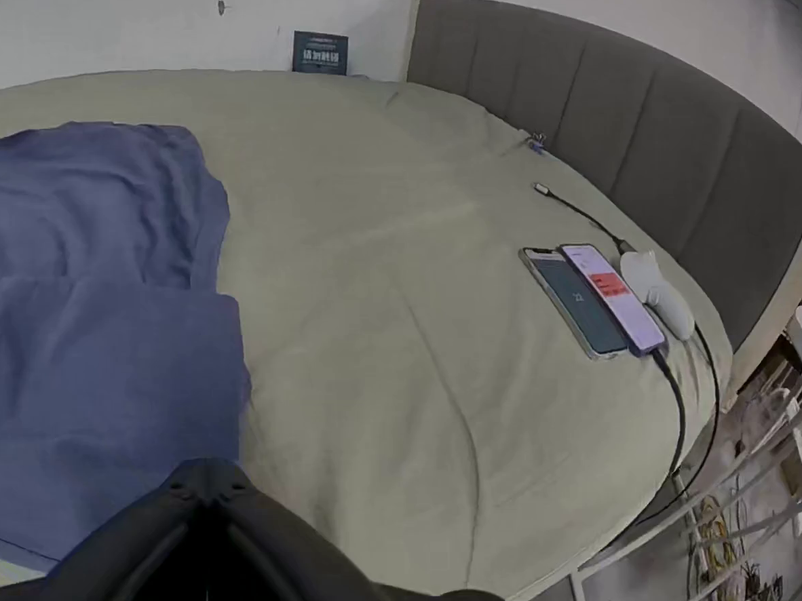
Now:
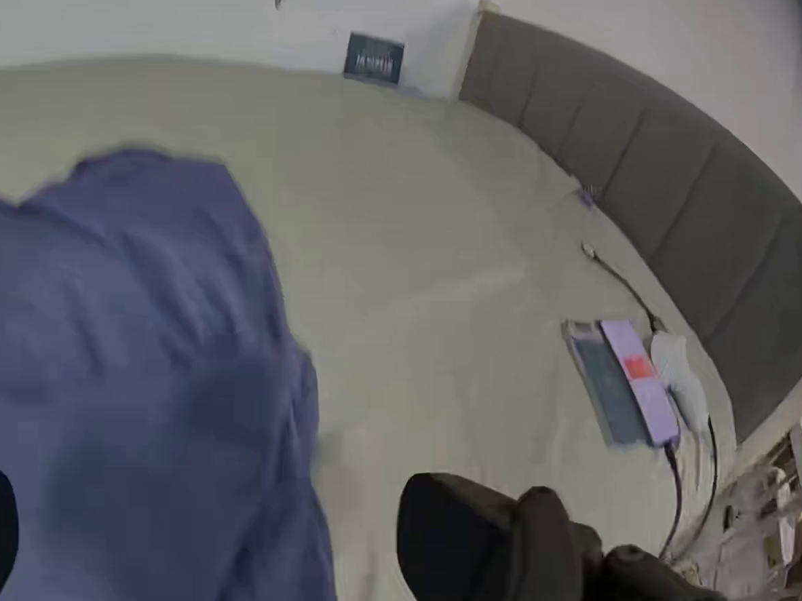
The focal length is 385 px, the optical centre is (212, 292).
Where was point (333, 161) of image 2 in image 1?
[274, 136]
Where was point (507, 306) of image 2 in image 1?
[458, 238]
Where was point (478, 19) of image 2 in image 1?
[417, 1]
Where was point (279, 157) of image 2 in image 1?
[221, 138]
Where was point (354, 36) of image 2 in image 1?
[299, 33]
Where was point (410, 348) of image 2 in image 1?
[354, 276]
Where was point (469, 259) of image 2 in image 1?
[414, 201]
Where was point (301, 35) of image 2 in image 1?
[247, 38]
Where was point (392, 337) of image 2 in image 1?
[334, 268]
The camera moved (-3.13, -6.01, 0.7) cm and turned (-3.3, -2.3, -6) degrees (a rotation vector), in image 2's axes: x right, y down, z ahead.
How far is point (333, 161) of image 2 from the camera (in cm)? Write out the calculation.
In image 1: (274, 136)
Lens distortion: too large to triangulate
Depth ≈ 48.1 cm
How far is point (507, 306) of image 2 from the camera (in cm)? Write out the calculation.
In image 1: (458, 238)
Lens distortion: too large to triangulate
Depth ≈ 30.8 cm
